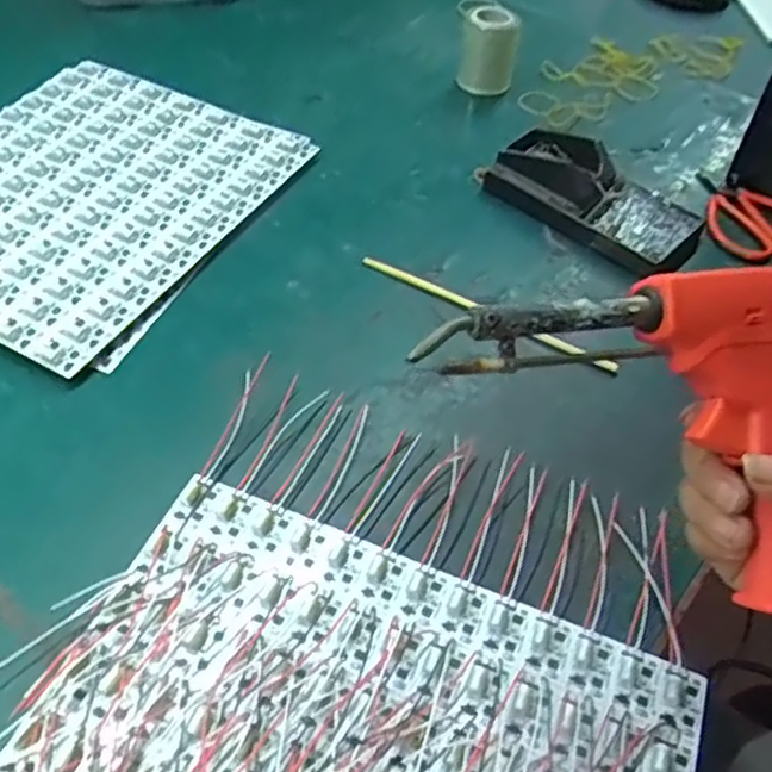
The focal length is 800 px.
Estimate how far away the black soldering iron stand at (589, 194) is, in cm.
61.7
